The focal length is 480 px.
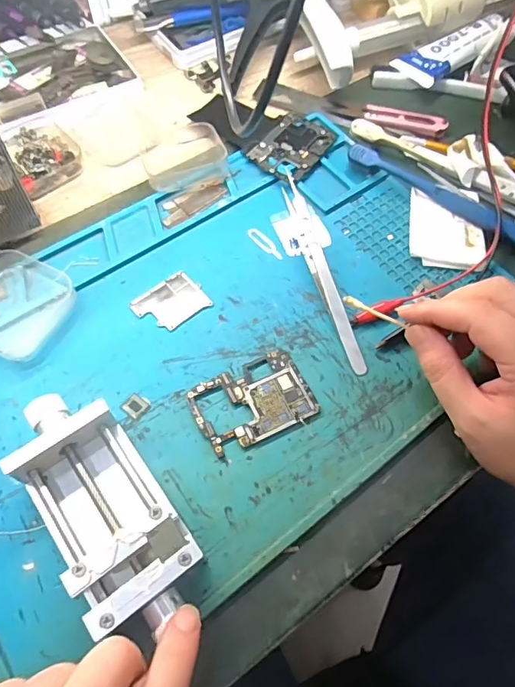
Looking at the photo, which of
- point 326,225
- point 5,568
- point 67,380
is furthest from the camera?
point 326,225

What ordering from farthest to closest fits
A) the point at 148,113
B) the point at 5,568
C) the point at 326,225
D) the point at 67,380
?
the point at 148,113, the point at 326,225, the point at 67,380, the point at 5,568

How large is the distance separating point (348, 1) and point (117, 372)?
0.442 meters

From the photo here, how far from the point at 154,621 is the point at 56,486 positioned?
0.086m

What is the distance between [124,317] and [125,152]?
0.157 meters

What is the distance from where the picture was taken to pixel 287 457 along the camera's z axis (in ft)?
0.898

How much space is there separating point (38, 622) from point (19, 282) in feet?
0.656

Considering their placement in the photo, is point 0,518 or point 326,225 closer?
point 0,518

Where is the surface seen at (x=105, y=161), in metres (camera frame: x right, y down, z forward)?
(-0.121, -0.145, 0.379)

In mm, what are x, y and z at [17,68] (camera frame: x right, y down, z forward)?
(-209, -240, 415)

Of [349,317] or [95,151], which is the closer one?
[349,317]

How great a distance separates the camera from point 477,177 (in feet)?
1.209

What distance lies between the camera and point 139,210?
0.347 m

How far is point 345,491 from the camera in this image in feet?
0.868

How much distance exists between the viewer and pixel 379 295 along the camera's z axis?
0.325 m

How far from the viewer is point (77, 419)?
251mm

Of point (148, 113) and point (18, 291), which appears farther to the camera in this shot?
point (148, 113)

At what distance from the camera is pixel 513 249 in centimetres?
35.0

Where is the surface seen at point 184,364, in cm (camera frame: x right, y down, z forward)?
(-4.5, 1.3, 29.8)

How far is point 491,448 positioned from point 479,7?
0.402 metres

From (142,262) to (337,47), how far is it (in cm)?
24.1

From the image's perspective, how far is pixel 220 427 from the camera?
28.0 cm

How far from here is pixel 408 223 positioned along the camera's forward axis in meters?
0.353
